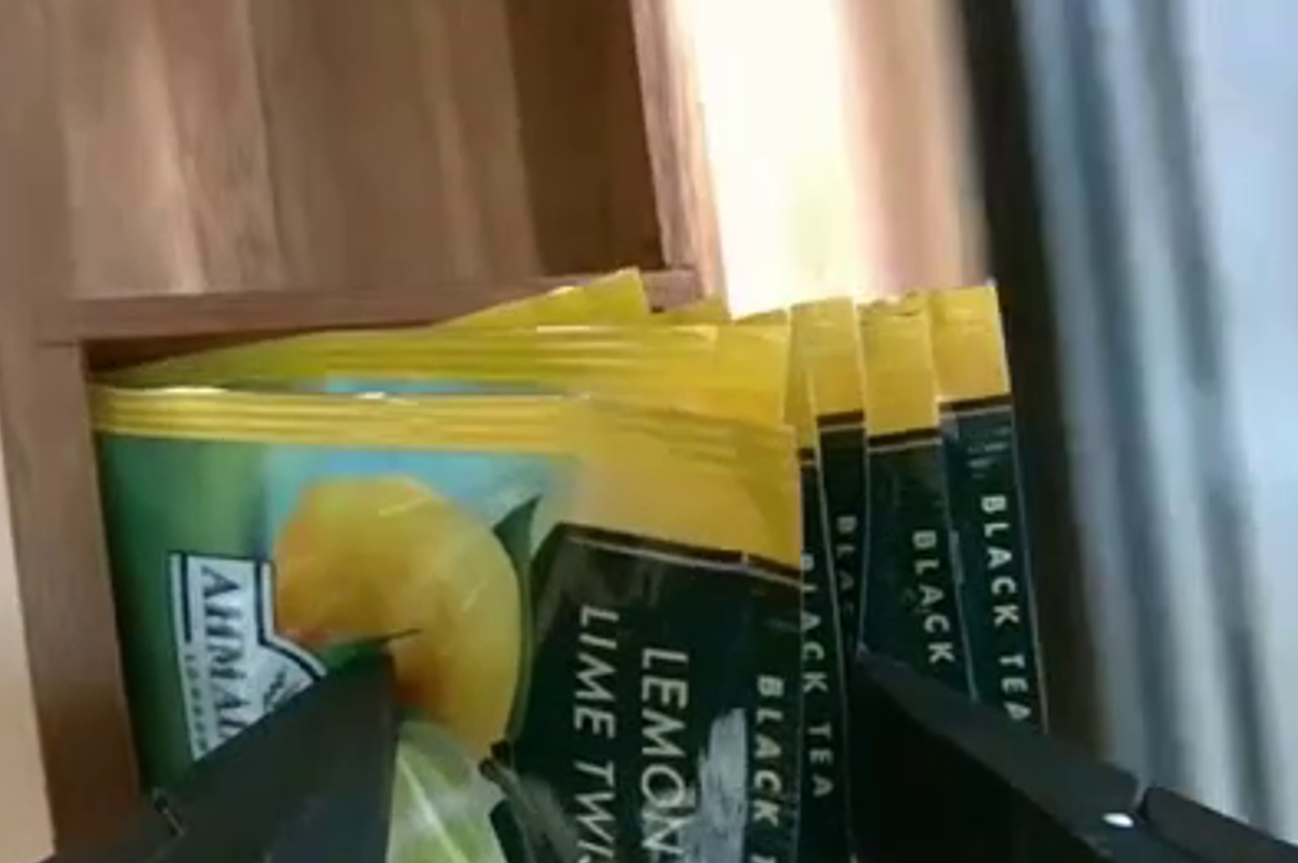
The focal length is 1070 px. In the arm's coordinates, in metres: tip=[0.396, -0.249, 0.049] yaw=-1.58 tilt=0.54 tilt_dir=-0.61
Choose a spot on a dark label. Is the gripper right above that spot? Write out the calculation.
Dark label: at (644, 769)
Spot straight below the gripper: (637, 716)
Offset right in the picture ≈ -0.003 m
Offset up in the picture ≈ -0.004 m
Picture right, in the arm's axes = (cos(yaw), sin(yaw)) = (cos(-1.58), sin(-1.58)) = (-0.009, -1.000)
Picture up, in the arm's axes = (-sin(yaw), cos(yaw)) = (1.000, -0.009)
Move = offset right × picture right + offset up × picture up = -0.003 × (-0.009, -1.000) + (-0.004) × (1.000, -0.009) = (-0.004, 0.003) m
New position = tip + move = (0.396, -0.249) + (-0.004, 0.003) = (0.392, -0.246) m
Distance to move = √((-0.004)² + 0.003²) = 0.005 m
Lined up (within 0.02 m)? 0.005 < 0.02, so yes
